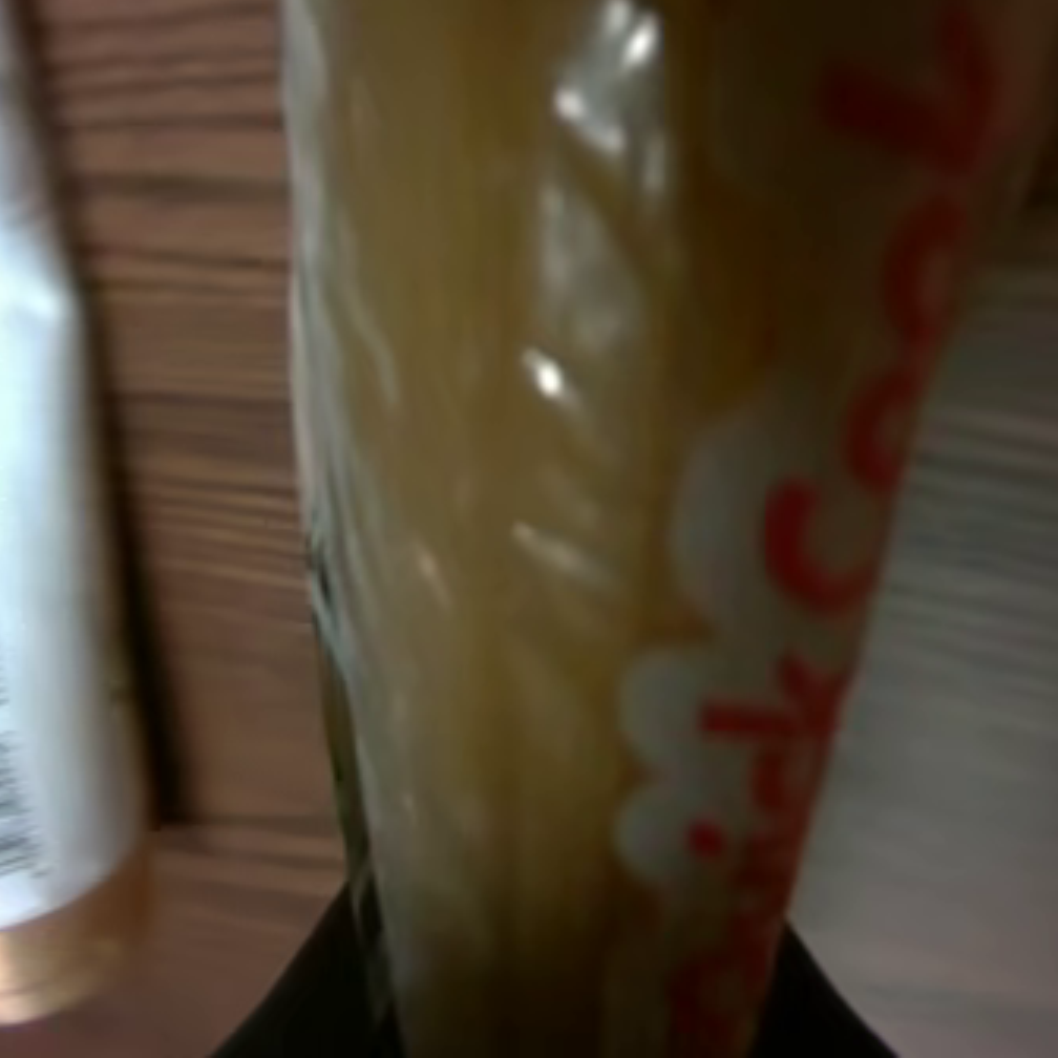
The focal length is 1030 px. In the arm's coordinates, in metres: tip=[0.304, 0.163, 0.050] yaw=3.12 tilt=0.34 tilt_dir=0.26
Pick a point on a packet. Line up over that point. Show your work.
Packet: pixel (596, 464)
Where the gripper would land: (692, 540)
Offset right in the image ≈ 0.005 m, after correcting for the viewing angle (in raw pixels, the point is left of the landing spot)
Offset up in the image ≈ 0.047 m
Image right, in the arm's axes = (cos(yaw), sin(yaw)) = (cos(3.12), sin(3.12)) = (-1.000, 0.022)
Image up, in the arm's axes = (-sin(yaw), cos(yaw)) = (-0.022, -1.000)
Move = offset right × image right + offset up × image up = 0.005 × (-1.000, 0.022) + 0.047 × (-0.022, -1.000) = (-0.006, -0.047) m
Target = tip + move = (0.304, 0.163) + (-0.006, -0.047) = (0.298, 0.116) m
Length of the move = √((-0.006)² + (-0.047)²) = 0.047 m
Already lined up (within 0.02 m)? 0.047 ≥ 0.02, so no
